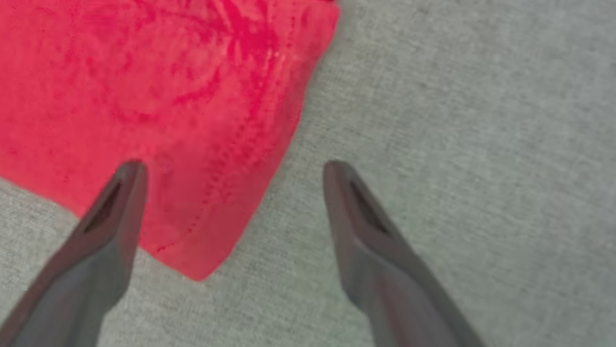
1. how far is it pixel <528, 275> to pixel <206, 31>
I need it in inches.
4.9 inches.
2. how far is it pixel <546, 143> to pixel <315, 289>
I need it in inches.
3.3 inches.
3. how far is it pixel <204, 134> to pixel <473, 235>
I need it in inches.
3.5 inches.
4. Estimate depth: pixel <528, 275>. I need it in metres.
0.155 metres.
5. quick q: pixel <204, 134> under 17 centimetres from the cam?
Yes.
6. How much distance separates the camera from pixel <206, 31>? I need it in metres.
0.123 metres.
